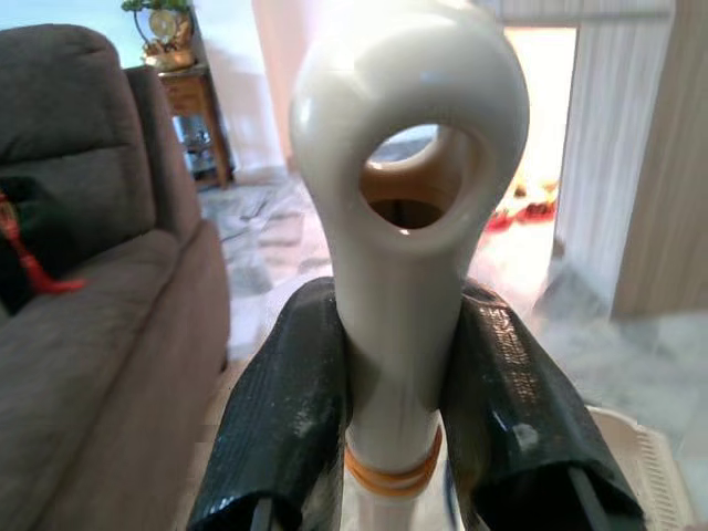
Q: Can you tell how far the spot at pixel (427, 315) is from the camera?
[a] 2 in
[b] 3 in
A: b
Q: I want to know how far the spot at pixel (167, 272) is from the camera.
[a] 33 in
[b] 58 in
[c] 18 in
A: a
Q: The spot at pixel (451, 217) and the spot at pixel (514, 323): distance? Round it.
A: 1 in
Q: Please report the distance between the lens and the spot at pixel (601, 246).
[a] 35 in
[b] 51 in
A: b
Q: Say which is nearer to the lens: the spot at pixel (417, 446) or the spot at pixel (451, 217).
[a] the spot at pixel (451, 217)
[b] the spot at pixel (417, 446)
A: a
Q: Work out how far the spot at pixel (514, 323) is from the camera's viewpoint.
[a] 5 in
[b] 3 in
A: b
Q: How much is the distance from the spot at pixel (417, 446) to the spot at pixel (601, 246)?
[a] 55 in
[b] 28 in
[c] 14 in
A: a
